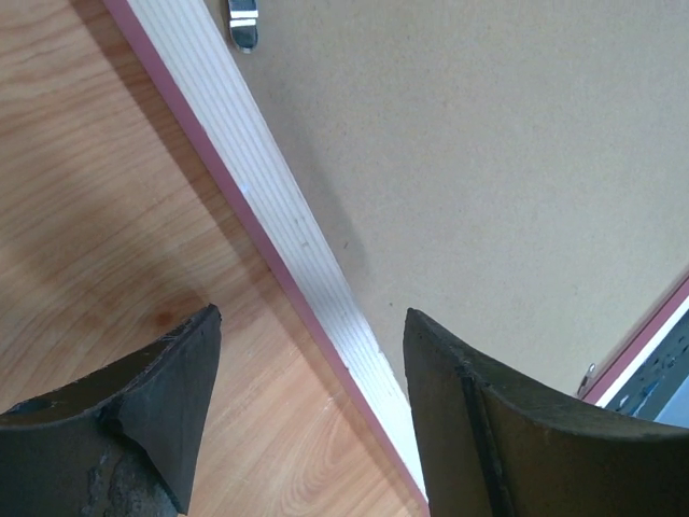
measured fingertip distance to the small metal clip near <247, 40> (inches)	3
